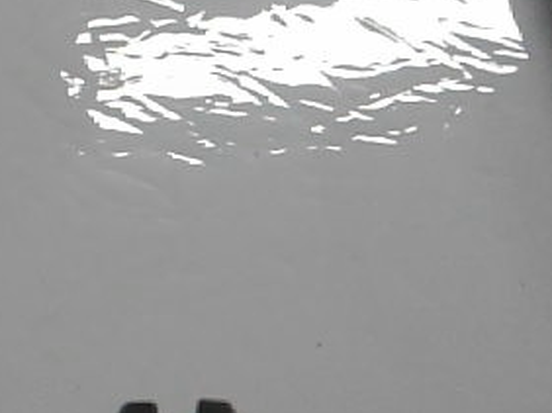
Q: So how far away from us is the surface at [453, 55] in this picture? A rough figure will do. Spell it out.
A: twelve inches
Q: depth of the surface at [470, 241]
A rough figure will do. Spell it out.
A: eleven inches
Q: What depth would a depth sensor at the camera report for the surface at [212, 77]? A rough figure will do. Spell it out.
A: twelve inches
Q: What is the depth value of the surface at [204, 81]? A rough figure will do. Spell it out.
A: twelve inches
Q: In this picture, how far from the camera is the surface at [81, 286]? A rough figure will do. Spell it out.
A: eleven inches
